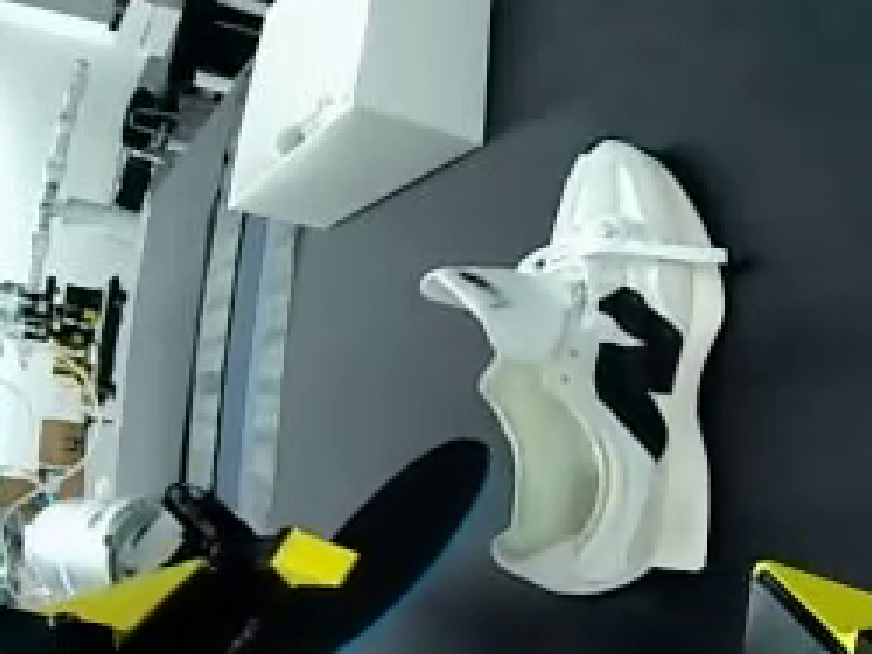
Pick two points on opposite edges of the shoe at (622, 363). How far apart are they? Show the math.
Real size ≈ 14.3 cm
Edge pixels: (488, 400), (717, 337)
Size in pixels = sqrt((717 - 488)^2 + (400 - 337)^2) = 238 px
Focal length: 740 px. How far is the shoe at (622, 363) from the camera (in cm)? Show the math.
Depth = focal length * real size / size in pixels = 740 * 14.3 / 238 = 44.5 cm
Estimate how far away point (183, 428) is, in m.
1.557
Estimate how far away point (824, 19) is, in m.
0.398
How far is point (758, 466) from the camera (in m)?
0.397
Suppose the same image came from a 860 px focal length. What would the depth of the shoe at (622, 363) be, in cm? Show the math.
Depth = focal length * real size / size in pixels = 860 * 14.3 / 238 = 51.7 cm
